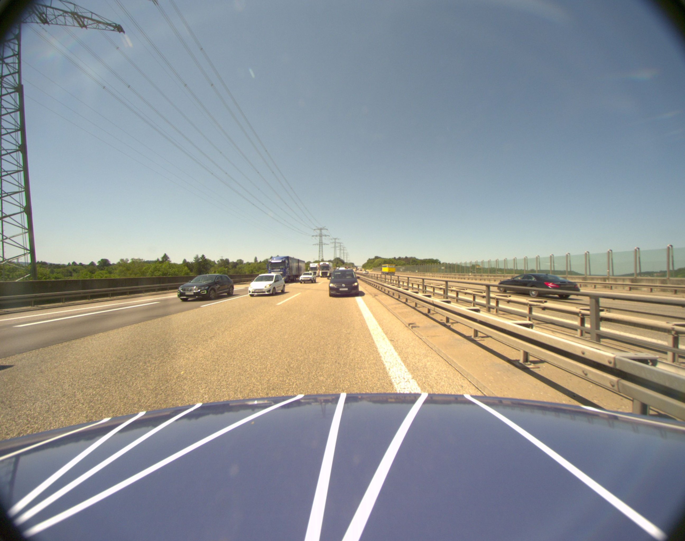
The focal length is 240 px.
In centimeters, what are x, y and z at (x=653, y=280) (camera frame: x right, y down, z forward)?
(2397, 58, 1863)

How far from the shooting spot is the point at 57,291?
13917 mm

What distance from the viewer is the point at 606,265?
22.1 m

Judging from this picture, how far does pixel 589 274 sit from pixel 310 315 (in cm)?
2922

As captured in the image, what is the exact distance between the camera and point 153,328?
769 cm

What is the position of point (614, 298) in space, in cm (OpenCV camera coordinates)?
(1108, 102, 983)

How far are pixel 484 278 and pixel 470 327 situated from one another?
4086cm

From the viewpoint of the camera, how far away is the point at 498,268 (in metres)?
37.5

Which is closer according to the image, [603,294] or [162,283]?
[603,294]

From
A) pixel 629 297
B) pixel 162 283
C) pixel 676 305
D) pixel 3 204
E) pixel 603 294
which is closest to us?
pixel 629 297

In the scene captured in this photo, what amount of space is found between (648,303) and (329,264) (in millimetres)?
54363

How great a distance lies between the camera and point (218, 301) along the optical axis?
1441 centimetres

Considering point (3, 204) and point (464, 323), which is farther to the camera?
point (3, 204)

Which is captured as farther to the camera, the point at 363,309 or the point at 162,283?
the point at 162,283

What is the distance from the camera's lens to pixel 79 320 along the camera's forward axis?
366 inches

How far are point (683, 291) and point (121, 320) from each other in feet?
109

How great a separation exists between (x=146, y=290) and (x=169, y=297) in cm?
255

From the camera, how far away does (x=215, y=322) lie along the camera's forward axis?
8.22 m

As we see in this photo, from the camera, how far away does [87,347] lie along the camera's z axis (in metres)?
5.78

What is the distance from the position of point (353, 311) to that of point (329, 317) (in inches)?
56.4

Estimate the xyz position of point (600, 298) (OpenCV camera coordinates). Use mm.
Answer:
(11111, 1101, 10408)

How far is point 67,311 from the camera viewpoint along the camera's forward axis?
1197 cm

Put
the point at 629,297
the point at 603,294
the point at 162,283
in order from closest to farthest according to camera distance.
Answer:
1. the point at 629,297
2. the point at 603,294
3. the point at 162,283
